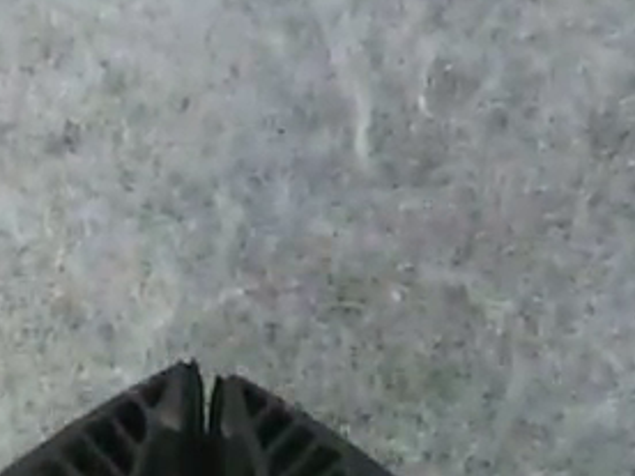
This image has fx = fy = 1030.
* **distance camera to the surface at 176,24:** 0.164 m
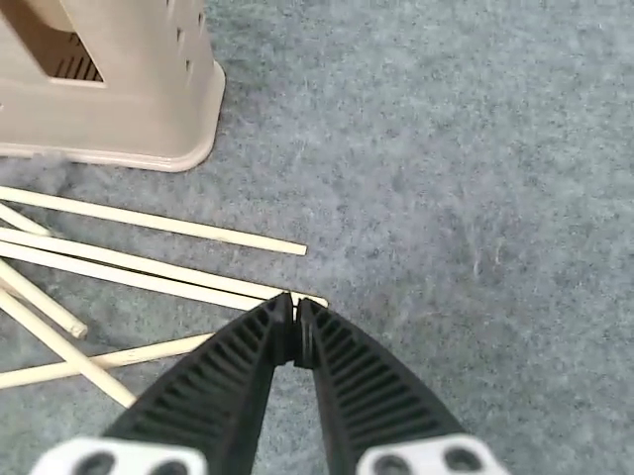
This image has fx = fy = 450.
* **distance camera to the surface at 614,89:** 0.253 m
